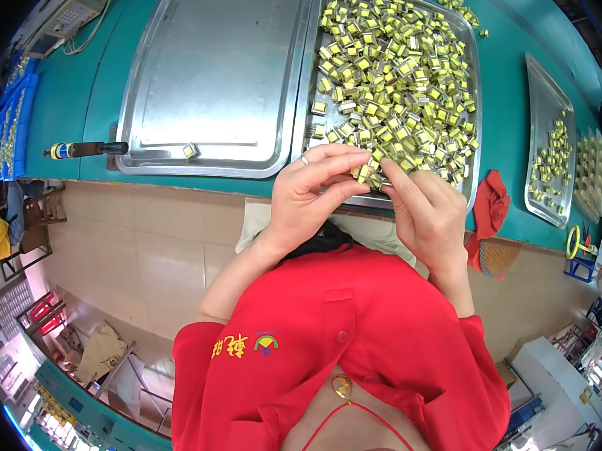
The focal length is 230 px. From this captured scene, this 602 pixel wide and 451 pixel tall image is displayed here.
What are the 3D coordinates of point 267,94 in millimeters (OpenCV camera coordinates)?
(-48, -181, 280)

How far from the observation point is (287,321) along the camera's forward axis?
7.74 inches

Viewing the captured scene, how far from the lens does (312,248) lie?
0.356 metres

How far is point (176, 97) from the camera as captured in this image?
10.82 inches

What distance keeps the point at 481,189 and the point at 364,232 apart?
248 mm

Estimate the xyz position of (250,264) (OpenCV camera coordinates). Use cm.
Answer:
(-6.1, 4.7, 27.0)

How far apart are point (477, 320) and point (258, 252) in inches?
13.48

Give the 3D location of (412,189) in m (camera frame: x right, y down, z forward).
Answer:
(0.102, -0.034, 0.192)

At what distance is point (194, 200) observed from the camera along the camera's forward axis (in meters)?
1.012

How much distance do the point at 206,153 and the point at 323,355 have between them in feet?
0.974

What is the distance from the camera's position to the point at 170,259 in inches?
44.07

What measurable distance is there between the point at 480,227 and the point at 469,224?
0.075ft

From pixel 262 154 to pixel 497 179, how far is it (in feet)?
1.303

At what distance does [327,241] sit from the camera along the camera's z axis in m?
0.379

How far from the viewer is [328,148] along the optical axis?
216mm

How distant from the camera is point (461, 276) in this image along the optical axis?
0.227 m

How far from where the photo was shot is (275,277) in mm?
246
